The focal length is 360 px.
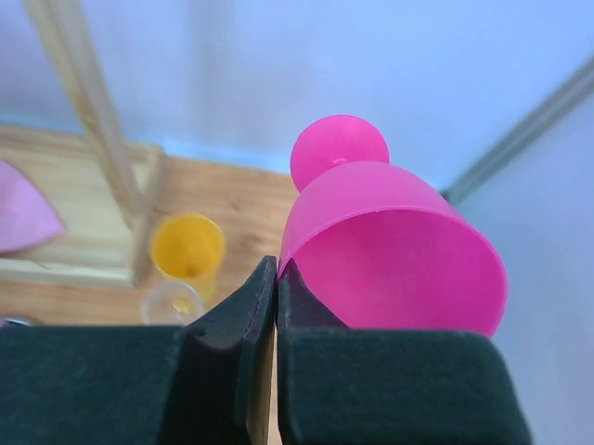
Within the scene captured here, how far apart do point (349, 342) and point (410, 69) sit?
55.4cm

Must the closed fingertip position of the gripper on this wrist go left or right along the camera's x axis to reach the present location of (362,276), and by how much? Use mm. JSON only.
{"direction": "right", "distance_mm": 43}

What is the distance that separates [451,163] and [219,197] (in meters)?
0.45

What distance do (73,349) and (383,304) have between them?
165mm

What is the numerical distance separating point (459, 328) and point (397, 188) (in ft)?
0.20

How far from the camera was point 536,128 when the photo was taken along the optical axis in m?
0.56

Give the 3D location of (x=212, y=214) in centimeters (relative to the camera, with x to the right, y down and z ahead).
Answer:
(-14.3, -0.9, 62.8)

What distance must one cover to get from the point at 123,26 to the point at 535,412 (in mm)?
772

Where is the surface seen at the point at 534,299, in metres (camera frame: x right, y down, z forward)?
(0.359, 0.120, 0.534)

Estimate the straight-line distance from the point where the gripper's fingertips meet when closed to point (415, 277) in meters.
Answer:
0.07

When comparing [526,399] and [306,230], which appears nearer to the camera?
[306,230]

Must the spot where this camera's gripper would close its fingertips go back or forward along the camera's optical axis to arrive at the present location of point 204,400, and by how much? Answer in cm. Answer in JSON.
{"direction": "back", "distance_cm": 10.5}

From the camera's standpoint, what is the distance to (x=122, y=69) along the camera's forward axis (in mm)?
529

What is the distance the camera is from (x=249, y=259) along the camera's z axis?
604mm

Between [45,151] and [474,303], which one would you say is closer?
[474,303]

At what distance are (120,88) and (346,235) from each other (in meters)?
0.52

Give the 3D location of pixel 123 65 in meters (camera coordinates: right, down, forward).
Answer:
(-0.250, -0.227, 0.524)

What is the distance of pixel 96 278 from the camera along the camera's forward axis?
1.636ft

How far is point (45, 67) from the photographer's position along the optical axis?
0.53 meters

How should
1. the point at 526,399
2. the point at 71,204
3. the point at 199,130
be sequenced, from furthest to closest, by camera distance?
1. the point at 199,130
2. the point at 71,204
3. the point at 526,399

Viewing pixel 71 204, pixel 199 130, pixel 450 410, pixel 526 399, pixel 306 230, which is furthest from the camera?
pixel 199 130

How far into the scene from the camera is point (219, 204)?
63.9cm

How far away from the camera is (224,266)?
0.59 meters

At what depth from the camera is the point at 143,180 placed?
2.032 feet

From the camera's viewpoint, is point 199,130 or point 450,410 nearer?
point 450,410

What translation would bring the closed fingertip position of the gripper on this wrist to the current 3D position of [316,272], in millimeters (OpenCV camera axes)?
(18, 7, 34)

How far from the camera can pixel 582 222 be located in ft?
1.57
